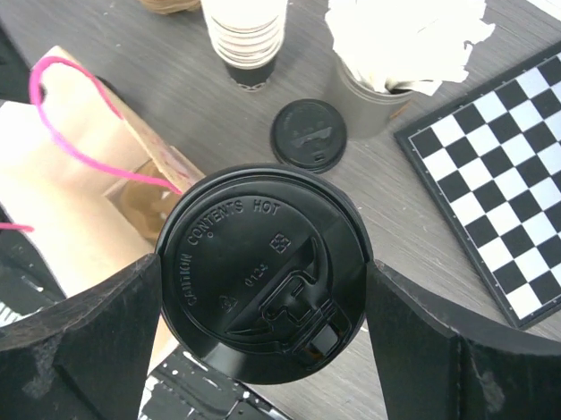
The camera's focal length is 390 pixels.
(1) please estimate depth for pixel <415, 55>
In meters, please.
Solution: around 0.364 m
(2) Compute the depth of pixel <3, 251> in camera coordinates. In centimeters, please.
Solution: around 53.4 cm
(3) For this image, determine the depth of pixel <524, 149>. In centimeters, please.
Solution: around 54.7 cm
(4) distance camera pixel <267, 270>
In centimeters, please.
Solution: around 14.7 cm
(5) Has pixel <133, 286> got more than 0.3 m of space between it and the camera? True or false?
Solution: false
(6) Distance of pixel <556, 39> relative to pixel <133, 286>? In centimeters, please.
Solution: around 71.6 cm
